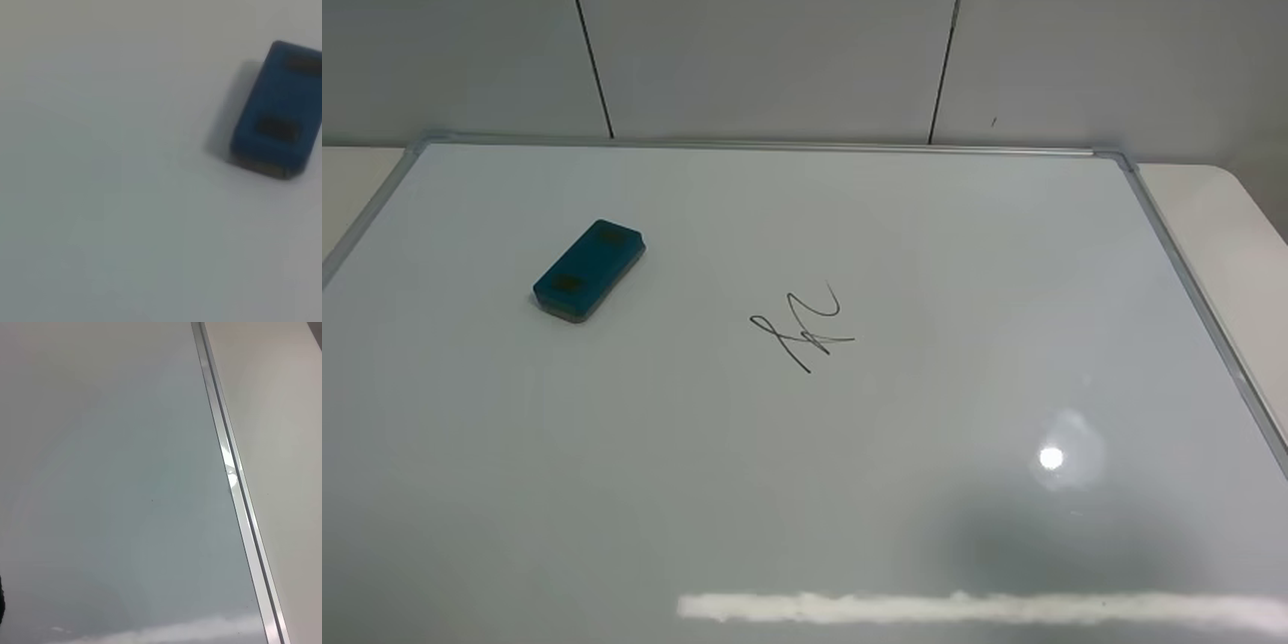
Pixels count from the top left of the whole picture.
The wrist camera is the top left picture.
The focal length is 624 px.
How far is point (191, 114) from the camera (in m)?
0.480
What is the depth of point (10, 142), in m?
0.474
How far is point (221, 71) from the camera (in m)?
0.497
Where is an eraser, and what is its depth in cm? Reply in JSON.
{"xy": [285, 107], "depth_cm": 44.8}
